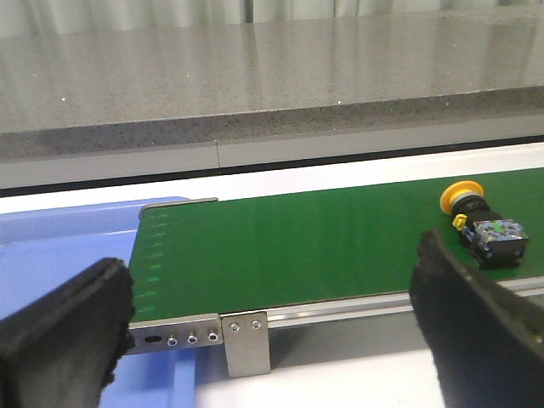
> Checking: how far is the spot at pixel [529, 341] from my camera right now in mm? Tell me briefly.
About 66 mm.
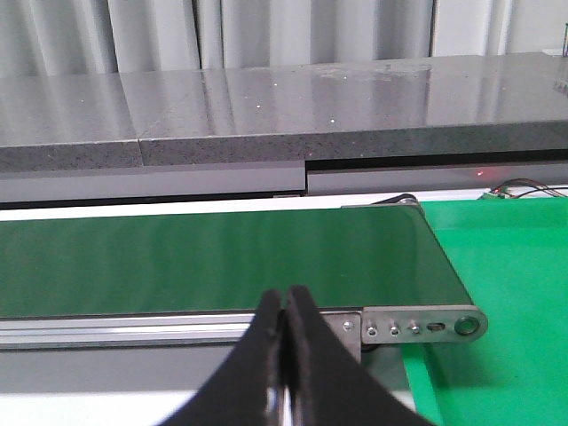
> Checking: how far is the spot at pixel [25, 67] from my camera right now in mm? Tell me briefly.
About 1212 mm.
